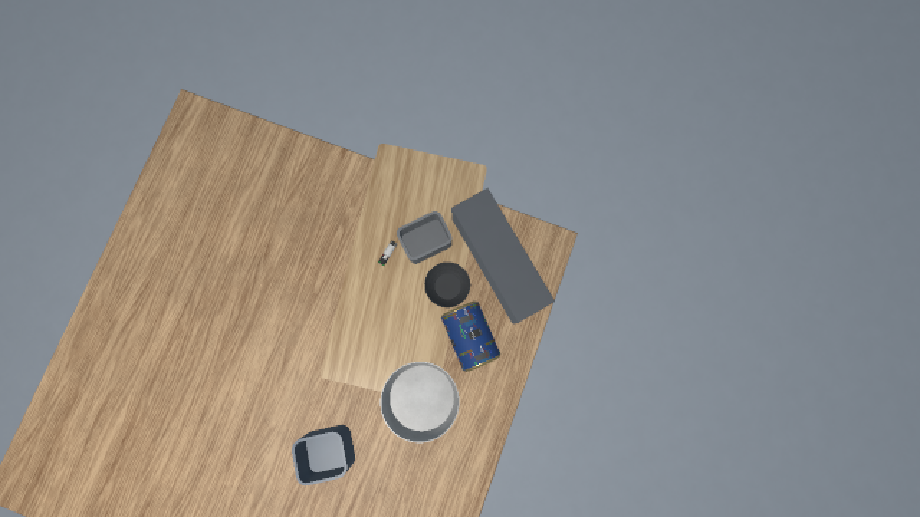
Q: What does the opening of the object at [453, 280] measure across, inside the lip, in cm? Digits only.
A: 8
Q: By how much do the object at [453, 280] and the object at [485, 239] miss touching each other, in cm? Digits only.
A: 3
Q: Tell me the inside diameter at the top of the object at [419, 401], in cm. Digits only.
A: 13
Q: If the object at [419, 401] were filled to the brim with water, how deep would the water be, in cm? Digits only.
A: 5
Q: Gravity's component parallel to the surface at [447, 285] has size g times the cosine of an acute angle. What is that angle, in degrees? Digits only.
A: 90
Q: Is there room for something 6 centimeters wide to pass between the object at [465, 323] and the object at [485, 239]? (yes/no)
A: no
